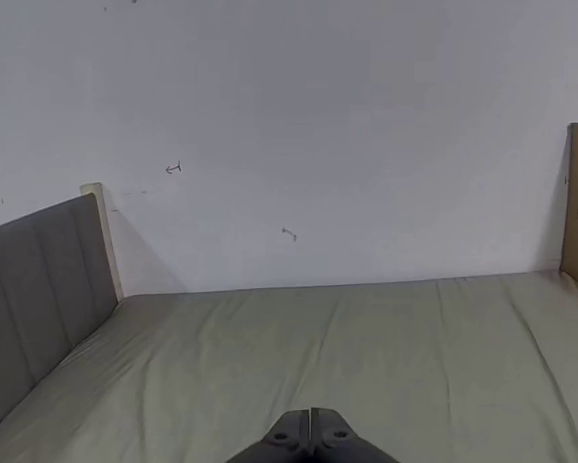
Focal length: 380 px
Q: Is the gap between the camera and the surface at 42,92 smaller than 48 centimetres? Answer in JSON.
A: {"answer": false}
Q: How far is the surface at 369,122 from where the picture was taken in centimeters? No need to be exact. Answer in JSON.
A: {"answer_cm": 104}
Q: Please report the distance between the lens and the surface at 410,117. [centimeters] No need to be exact. Answer in JSON.
A: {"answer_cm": 103}
Q: Find out if the surface at 251,355 is farther than 41 centimetres from the camera
Answer in JSON.
A: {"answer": true}
Q: So how far away from us is the surface at 142,39 in this picture in centimeters? No need to be exact. Answer in JSON.
A: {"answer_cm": 101}
Q: From the camera, how far is the surface at 422,117 in centimeters? No need to be exact. Answer in JSON.
A: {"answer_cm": 103}
Q: Check whether the distance from the camera to the surface at 72,258 exceeds 210 centimetres. Answer in JSON.
A: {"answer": false}
